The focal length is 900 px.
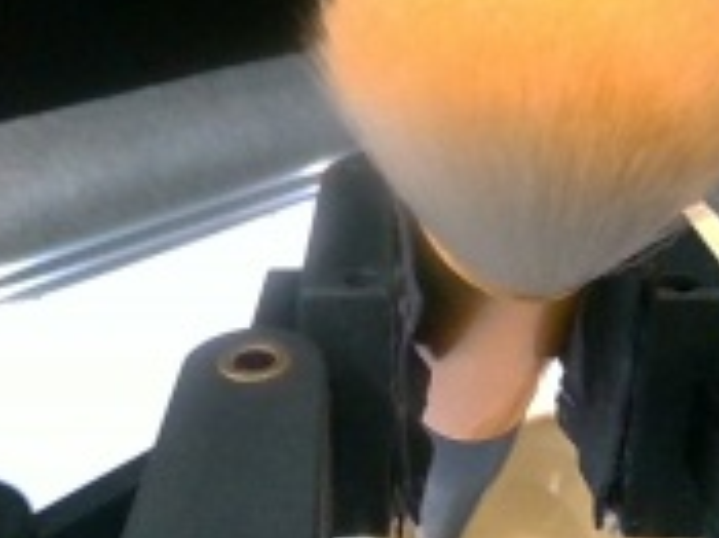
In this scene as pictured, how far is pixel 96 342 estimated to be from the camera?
430 mm

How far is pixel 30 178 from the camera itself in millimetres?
1409

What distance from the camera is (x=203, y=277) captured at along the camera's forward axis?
45.3 centimetres

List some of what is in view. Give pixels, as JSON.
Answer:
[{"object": "brush", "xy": [548, 63]}]

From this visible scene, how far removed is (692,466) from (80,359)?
379mm

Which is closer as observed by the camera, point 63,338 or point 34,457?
point 34,457

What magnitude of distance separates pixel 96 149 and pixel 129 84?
7.49 inches

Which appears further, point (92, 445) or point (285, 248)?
point (285, 248)

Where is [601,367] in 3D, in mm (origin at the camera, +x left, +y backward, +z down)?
(-24, -88, 10)

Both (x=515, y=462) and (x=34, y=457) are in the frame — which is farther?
(x=34, y=457)

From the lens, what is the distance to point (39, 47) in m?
1.18

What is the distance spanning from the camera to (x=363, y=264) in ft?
0.27

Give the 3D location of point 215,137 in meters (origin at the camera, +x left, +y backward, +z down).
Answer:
(0.230, -1.438, -0.214)

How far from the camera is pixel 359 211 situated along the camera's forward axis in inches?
3.59

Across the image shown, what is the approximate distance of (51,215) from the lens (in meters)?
1.36

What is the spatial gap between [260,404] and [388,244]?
0.074 ft

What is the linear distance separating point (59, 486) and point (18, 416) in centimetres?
4.3

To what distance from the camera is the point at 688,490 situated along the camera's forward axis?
0.08m
